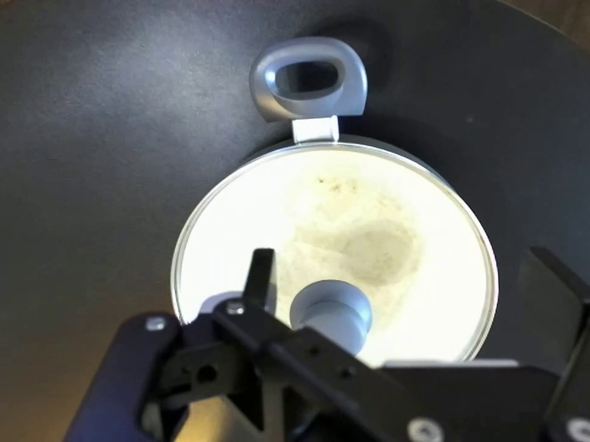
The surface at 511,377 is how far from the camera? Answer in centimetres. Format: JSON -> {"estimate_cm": 9.1}
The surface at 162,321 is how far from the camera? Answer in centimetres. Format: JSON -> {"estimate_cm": 10.9}
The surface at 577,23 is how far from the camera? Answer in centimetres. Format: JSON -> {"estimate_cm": 118.1}
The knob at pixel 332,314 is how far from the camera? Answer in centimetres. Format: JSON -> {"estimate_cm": 32.8}
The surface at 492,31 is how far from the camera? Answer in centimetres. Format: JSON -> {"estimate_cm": 35.6}
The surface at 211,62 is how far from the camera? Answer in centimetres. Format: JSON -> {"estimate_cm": 39.0}
